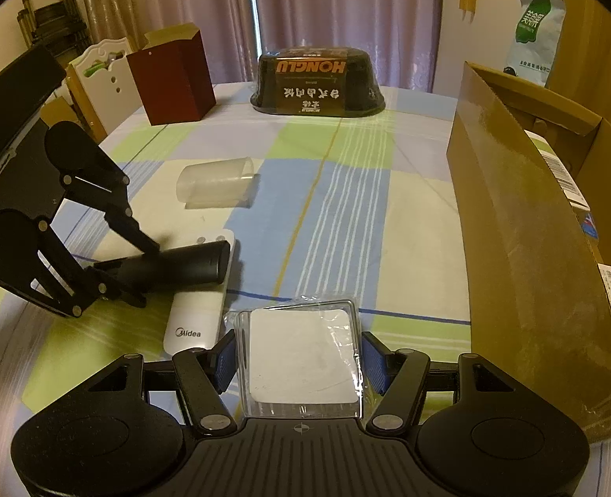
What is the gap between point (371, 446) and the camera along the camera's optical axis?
0.150 ft

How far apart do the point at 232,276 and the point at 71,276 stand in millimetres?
125

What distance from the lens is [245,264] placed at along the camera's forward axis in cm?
23.6

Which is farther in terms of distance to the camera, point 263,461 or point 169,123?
point 169,123

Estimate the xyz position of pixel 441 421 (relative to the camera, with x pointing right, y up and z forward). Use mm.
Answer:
(30, -37, 50)

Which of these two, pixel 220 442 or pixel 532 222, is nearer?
pixel 220 442

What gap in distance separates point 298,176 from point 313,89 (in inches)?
6.54

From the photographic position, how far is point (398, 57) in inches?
41.91

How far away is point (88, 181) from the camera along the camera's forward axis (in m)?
0.171

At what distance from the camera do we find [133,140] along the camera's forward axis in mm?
410

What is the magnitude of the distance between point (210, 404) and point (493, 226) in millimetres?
192

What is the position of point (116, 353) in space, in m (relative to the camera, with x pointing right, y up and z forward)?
(-0.149, -0.080, 0.186)

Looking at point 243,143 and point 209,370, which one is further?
point 243,143

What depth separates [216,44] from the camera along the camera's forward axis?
115.0 cm

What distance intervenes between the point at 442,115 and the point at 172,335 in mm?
468

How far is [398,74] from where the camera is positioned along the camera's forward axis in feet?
3.714

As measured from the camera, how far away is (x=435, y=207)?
26.7 cm
